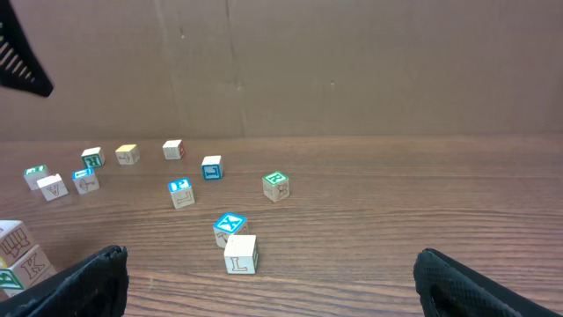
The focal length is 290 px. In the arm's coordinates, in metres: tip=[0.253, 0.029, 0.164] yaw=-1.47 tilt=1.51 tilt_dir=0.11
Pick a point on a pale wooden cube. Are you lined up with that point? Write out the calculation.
Pale wooden cube: pixel (241, 250)
Spot straight below the gripper: below the picture
Error right in the picture ≈ -0.050 m
Error up in the picture ≈ 0.149 m
Picture right, in the arm's axes = (cos(yaw), sin(yaw)) = (cos(-1.47), sin(-1.47)) = (0.101, -0.995)
Picture up, in the arm's axes = (-sin(yaw), cos(yaw)) = (0.995, 0.101)
Move = error right · picture right + error up · picture up = -0.050 · (0.101, -0.995) + 0.149 · (0.995, 0.101) = (0.143, 0.065) m
New position = tip + move = (0.253, 0.029) + (0.143, 0.065) = (0.396, 0.094) m
Distance to move = √(0.143² + 0.065²) = 0.157 m
Lined up (within 0.02 m)? 0.157 ≥ 0.02, so no
